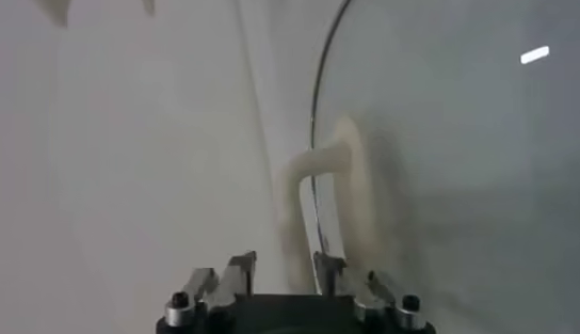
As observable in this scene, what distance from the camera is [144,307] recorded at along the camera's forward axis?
483 millimetres

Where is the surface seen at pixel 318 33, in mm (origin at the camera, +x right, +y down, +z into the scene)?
(22, -106, 282)

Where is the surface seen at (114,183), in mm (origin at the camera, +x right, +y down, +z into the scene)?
(-257, 23, 498)

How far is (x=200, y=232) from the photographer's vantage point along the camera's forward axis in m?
0.52

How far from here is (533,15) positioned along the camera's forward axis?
4.73 inches

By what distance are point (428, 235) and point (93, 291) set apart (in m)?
0.47

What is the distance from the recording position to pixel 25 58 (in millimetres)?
493

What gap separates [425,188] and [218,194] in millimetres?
391

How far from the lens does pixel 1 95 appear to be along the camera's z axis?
478 mm

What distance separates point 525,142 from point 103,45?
56.7cm

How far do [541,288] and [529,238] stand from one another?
19 mm

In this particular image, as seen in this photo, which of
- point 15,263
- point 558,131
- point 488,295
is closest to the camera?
point 558,131

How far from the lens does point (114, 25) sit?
0.53m

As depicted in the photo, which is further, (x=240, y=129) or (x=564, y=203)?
(x=240, y=129)

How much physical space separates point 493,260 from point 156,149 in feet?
1.55

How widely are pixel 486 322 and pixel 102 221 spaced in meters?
0.48

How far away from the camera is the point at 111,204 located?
493mm

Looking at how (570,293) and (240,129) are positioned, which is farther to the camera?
(240,129)

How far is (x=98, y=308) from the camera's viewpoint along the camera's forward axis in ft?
1.54

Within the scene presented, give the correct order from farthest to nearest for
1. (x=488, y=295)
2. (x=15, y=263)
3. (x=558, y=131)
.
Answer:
(x=15, y=263), (x=488, y=295), (x=558, y=131)

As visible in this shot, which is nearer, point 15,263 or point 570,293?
point 570,293

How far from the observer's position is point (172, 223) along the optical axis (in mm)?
509

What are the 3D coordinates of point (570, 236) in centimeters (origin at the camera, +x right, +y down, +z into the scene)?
(9.4, 2.3, 12.1)
